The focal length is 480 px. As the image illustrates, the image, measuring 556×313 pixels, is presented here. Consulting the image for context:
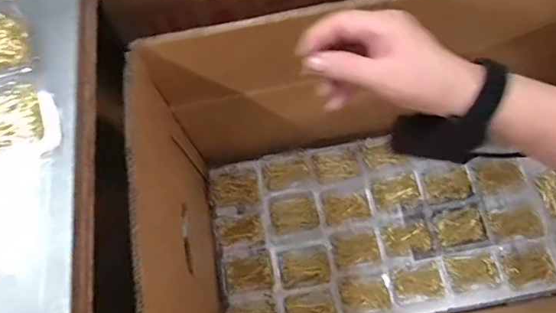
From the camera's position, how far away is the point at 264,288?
0.753 meters

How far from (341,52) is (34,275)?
0.265 metres

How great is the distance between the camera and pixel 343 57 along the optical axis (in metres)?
0.363

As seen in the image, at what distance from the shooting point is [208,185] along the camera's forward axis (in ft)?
2.674

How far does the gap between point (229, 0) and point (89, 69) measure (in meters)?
0.240

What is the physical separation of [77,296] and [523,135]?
13.70 inches

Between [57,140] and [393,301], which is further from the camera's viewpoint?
[393,301]

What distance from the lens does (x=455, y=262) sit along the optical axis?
0.743m

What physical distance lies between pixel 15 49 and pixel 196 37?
0.530 ft

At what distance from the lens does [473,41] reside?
57.0cm

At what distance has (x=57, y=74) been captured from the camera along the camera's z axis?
0.363 m

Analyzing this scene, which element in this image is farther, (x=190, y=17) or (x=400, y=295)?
(x=400, y=295)

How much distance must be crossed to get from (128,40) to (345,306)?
0.489m

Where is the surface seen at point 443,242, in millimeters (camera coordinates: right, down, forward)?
(260, 136, 763)

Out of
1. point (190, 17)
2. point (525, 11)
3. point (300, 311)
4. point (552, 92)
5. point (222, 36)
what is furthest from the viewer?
point (300, 311)

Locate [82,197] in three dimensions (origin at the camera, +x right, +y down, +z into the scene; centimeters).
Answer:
(-14.1, 3.0, 34.8)

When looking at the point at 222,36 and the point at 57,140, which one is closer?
the point at 57,140

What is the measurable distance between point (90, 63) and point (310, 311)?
50.7cm

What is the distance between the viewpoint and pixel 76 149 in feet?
1.166

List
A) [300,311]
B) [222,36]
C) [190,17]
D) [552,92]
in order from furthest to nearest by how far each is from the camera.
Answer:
1. [300,311]
2. [190,17]
3. [222,36]
4. [552,92]

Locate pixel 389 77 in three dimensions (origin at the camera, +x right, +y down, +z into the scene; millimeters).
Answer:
(84, -59, 360)

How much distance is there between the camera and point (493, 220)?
77.5 centimetres

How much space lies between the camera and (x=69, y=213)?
1.107 ft
